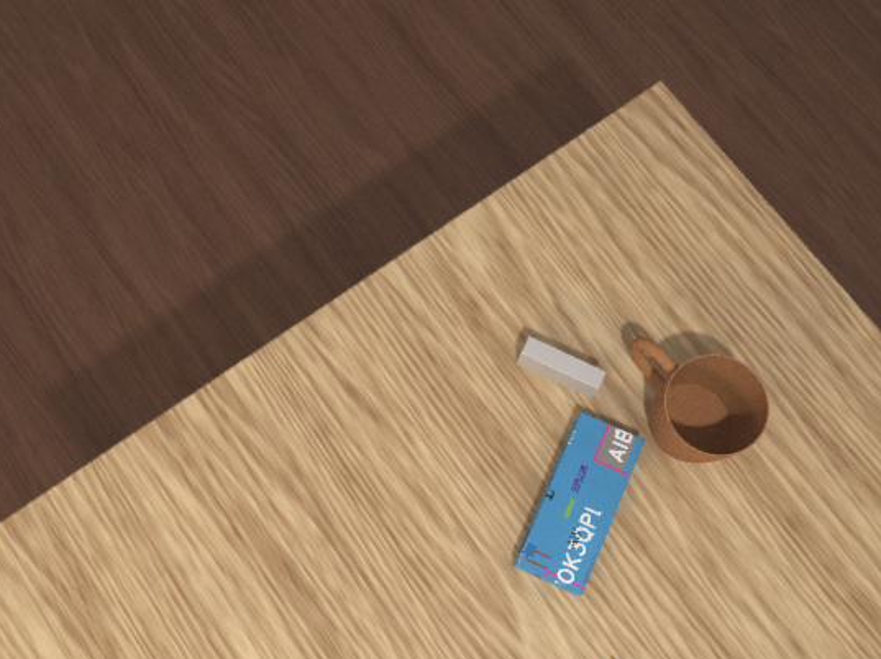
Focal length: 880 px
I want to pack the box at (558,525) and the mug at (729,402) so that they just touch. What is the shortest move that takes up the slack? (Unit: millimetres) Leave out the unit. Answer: 9
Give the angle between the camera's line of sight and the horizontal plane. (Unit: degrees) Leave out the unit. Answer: 72
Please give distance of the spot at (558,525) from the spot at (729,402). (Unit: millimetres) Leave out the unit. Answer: 173
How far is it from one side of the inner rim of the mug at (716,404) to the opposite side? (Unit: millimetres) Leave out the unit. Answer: 74
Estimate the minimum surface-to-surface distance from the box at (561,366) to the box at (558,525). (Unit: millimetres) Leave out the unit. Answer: 19
